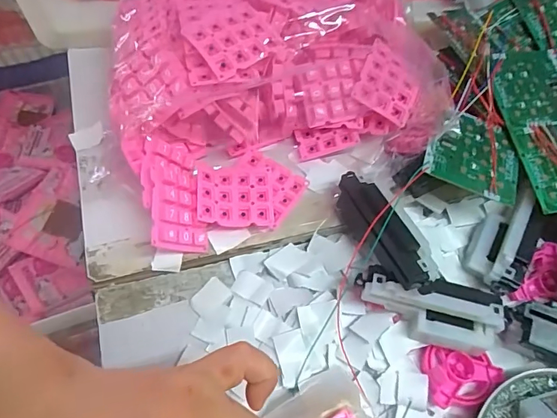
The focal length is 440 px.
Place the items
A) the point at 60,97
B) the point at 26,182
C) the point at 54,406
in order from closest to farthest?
the point at 54,406, the point at 26,182, the point at 60,97

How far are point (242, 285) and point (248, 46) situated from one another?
17.8 centimetres

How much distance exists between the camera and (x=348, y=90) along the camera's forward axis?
1.152 feet

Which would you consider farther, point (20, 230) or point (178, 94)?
point (20, 230)

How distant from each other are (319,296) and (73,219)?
0.754 meters

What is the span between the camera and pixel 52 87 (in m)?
1.218

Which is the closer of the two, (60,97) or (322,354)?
(322,354)

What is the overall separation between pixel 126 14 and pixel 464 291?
0.331m

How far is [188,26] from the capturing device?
31.8 cm

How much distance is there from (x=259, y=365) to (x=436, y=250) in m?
0.197

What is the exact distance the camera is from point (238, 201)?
339 mm

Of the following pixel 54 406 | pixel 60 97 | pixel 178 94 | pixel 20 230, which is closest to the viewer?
pixel 54 406

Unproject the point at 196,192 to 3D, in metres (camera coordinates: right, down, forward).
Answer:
(-0.063, -0.013, 0.332)

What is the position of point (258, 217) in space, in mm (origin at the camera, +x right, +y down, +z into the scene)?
(-15, 7, 334)

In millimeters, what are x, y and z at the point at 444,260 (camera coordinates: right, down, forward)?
(133, 41, 350)

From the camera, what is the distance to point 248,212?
335 millimetres

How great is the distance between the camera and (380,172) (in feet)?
1.204

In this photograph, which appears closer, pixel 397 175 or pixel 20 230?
pixel 397 175

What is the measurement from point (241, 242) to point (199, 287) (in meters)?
0.047

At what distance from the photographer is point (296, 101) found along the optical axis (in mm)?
357

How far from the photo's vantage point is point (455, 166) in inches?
13.07

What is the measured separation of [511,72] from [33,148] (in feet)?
3.445

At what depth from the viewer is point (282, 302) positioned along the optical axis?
332 mm
